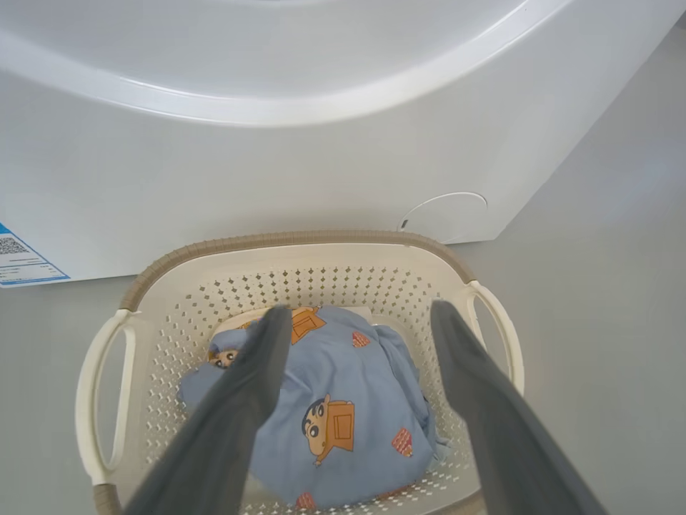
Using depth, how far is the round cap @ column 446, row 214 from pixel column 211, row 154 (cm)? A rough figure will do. 25
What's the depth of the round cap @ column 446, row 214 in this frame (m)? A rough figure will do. 0.39
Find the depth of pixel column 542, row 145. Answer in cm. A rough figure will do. 31
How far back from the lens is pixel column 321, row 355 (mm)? 303
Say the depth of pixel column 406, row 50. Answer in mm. 228
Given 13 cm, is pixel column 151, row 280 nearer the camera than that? no
